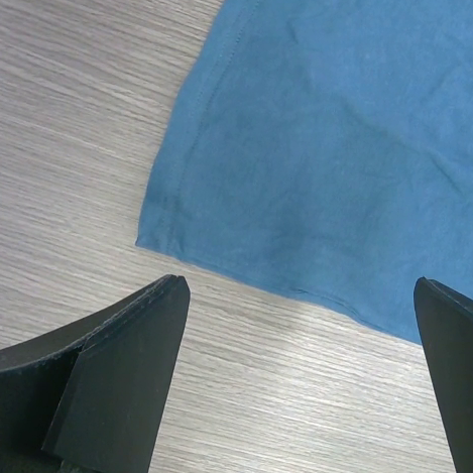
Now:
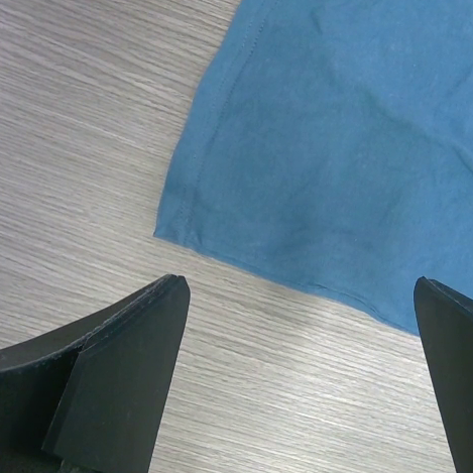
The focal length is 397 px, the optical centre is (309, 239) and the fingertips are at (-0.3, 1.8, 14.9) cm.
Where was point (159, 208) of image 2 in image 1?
[141, 217]
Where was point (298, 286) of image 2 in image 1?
[280, 292]
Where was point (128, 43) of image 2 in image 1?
[106, 55]
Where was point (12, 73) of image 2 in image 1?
out of view
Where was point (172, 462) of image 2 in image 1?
[159, 468]
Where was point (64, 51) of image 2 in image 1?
[42, 63]
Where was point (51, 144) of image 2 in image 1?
[31, 156]
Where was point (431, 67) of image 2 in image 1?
[405, 75]
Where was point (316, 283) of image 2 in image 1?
[297, 288]
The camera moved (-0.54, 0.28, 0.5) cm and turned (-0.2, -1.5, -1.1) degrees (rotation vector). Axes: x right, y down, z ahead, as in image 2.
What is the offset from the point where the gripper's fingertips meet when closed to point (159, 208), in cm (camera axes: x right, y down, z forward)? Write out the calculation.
In image 1: (141, 217)
Lens distortion: small
Without the rotation = (141, 217) rotated by (0.2, 1.5, 1.1) degrees = (154, 213)
Parallax in x = 154 - 159 = -5 px, too small to triangulate
Depth by eye: about 23.7 cm
Right of the camera = (x - centre x) * depth / focal length = (159 - 309) * 23.7 / 397 = -9.0 cm
Down from the camera = (y - centre y) * depth / focal length = (208 - 239) * 23.7 / 397 = -1.9 cm
From the fingertips = (right, down, depth) - fingertips = (-9.0, -1.9, 23.7) - (-0.3, 1.8, 14.9) = (-8.7, -3.7, 8.8) cm
Would closing now pinch that exact spot? no
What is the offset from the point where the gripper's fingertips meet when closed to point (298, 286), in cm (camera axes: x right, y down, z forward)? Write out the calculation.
In image 1: (280, 292)
Lens distortion: small, but the shift is too small to rely on once the turn is undone
Depth by eye: about 24.5 cm
Right of the camera = (x - centre x) * depth / focal length = (298 - 309) * 24.5 / 397 = -0.7 cm
Down from the camera = (y - centre y) * depth / focal length = (286 - 239) * 24.5 / 397 = 2.9 cm
From the fingertips = (right, down, depth) - fingertips = (-0.7, 2.9, 24.5) - (-0.3, 1.8, 14.9) = (-0.4, 1.1, 9.6) cm
Would closing now pinch that exact spot? no
